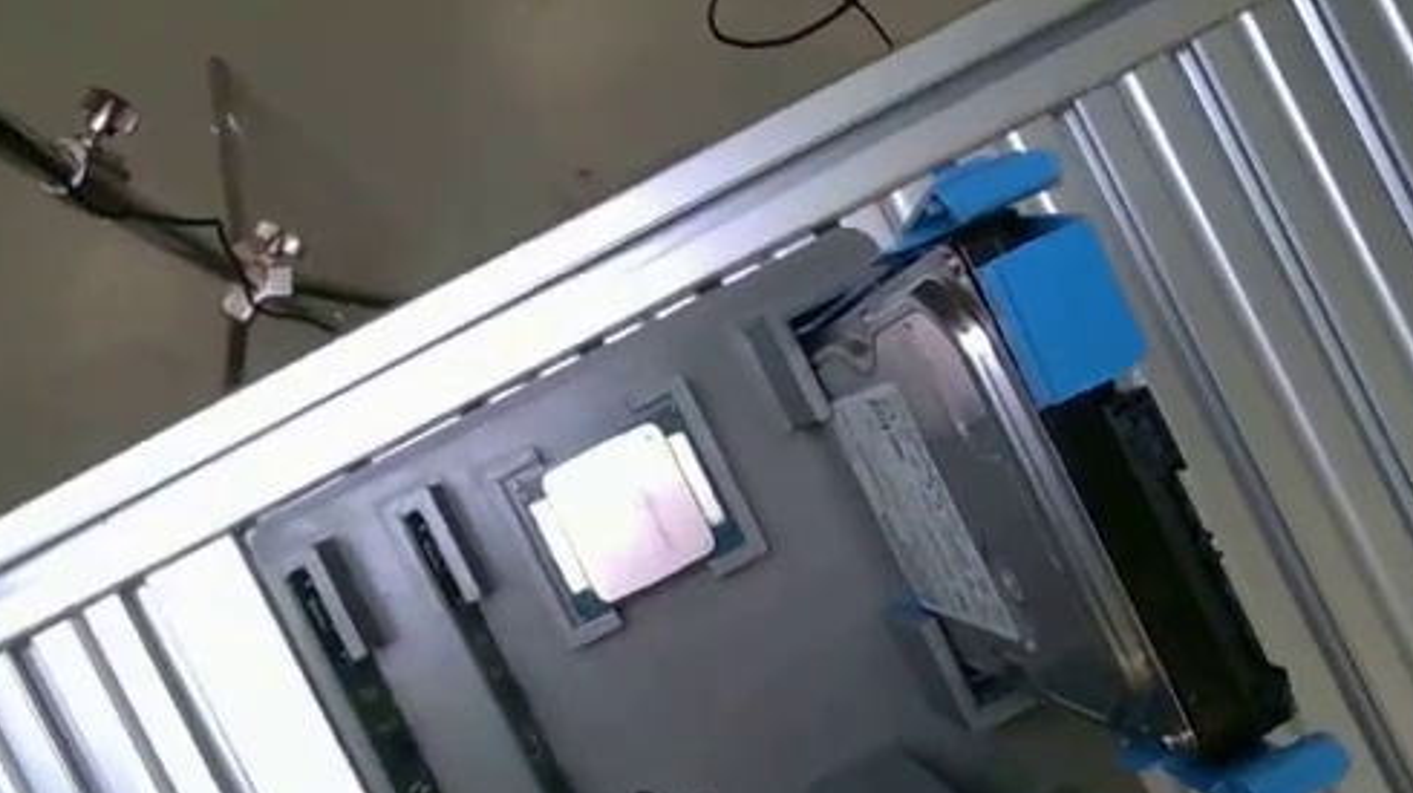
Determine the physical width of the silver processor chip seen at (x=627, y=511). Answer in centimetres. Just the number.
4.9
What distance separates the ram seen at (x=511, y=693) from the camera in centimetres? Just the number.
33.4
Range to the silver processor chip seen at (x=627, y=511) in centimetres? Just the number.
32.1
